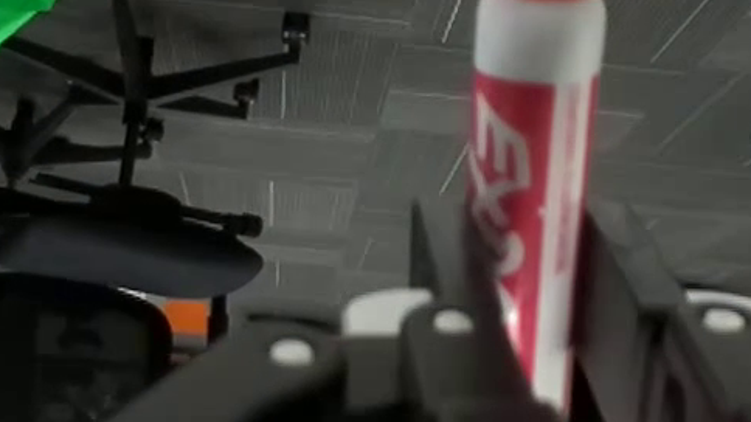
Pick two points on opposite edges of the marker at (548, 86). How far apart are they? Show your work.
Physical size ≈ 1.6 cm
Edge pixels: (473, 79), (597, 91)
Apparent size = √((597 - 473)² + (91 - 79)²) = 125 px
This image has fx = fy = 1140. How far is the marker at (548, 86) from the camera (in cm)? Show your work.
Distance from the camera = focal length · physical size / apparent size = 1140 · 1.6 / 125 = 14.6 cm
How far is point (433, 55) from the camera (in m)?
2.528
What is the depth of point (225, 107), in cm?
278.0
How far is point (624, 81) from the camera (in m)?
2.576
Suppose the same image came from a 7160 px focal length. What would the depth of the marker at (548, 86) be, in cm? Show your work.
Distance from the camera = focal length · physical size / apparent size = 7160 · 1.6 / 125 = 91.6 cm
